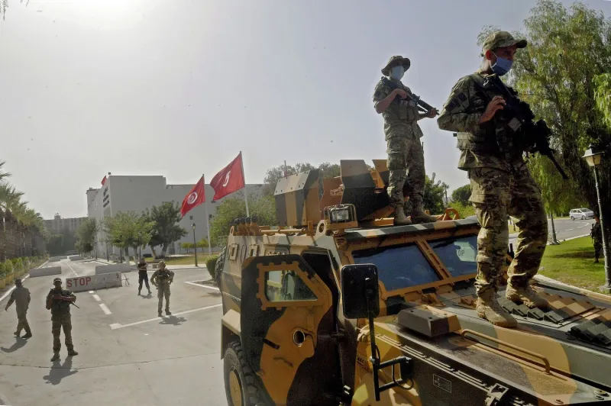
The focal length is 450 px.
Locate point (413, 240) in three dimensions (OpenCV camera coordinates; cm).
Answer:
(96, 34, 400)

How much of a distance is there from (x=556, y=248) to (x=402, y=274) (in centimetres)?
2013

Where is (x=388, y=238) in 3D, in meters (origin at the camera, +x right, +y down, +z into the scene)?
(0.71, 0.30, 3.85)

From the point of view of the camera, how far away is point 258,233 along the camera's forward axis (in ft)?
17.6

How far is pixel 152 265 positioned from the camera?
119 feet

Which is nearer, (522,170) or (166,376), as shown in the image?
(522,170)

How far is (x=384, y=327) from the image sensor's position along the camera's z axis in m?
2.99

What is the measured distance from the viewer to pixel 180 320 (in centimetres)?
1173

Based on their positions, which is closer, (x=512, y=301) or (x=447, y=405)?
(x=447, y=405)

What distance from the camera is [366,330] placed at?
305cm

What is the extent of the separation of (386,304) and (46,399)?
5.52 meters

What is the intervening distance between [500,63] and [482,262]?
4.76 ft

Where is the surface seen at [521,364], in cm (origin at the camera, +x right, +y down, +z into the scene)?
(113, 84, 235)

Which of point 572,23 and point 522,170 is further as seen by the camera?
point 572,23

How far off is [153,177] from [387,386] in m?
66.5

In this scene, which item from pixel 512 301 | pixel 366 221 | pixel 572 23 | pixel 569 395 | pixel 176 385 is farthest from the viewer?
pixel 572 23

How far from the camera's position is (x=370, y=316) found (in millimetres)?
2416

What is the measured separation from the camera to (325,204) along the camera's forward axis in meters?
6.14

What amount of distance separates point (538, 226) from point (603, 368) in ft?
4.43

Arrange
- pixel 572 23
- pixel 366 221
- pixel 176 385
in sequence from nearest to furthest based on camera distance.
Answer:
pixel 366 221, pixel 176 385, pixel 572 23

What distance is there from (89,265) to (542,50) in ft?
164

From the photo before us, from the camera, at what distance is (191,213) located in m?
61.7

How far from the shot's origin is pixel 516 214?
3.35 m
